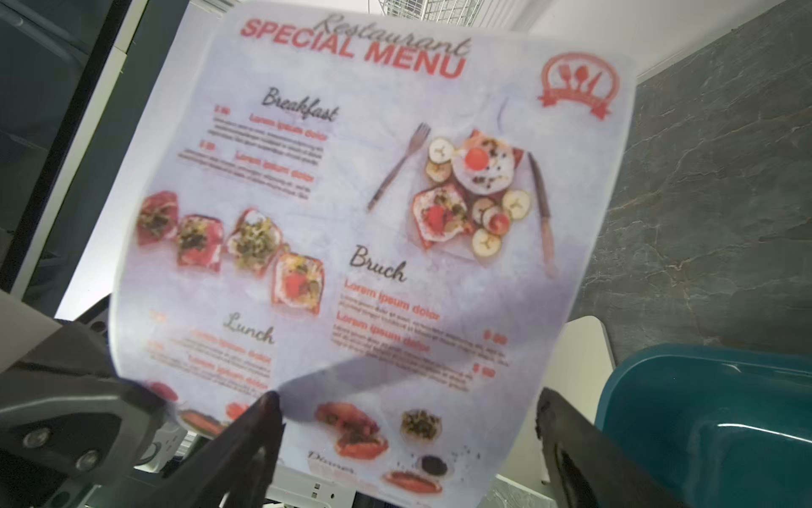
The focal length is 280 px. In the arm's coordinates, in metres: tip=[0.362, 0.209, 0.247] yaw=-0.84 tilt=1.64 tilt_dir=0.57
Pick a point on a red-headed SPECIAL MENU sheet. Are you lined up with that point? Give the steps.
Red-headed SPECIAL MENU sheet: pixel (368, 219)
Where the gripper would land if lowered straight down: (409, 409)
Offset right in the picture: about 0.048 m, ignoring height (the point only appears left of the landing spot because of the viewpoint)
Offset up in the picture: about 0.011 m
Picture right, in the arm's axes = (cos(yaw), sin(yaw)) = (cos(-0.84), sin(-0.84)) = (0.667, -0.745)
Picture up, in the arm's axes = (-sin(yaw), cos(yaw)) = (0.745, 0.667)
Move = offset right * picture right + offset up * picture up = 0.048 * (0.667, -0.745) + 0.011 * (0.745, 0.667) = (0.040, -0.028) m
Goal = tip + move = (0.362, 0.209) + (0.040, -0.028) = (0.402, 0.181) m
Length of the move = sqrt(0.040^2 + (-0.028)^2) = 0.049 m
Lined up (within 0.02 m)? 0.049 >= 0.02, so no
